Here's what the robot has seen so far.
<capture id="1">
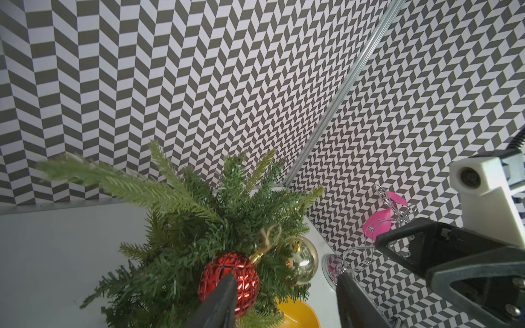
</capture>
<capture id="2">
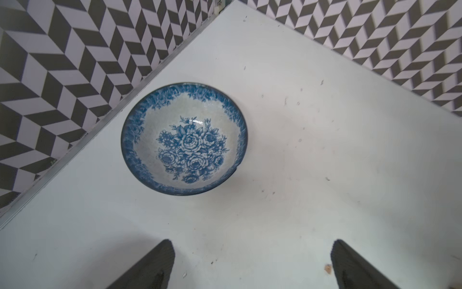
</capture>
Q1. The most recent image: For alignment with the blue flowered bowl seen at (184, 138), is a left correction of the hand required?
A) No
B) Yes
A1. B)

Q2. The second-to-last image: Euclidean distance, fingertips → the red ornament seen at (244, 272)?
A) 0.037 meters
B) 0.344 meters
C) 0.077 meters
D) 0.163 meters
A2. C)

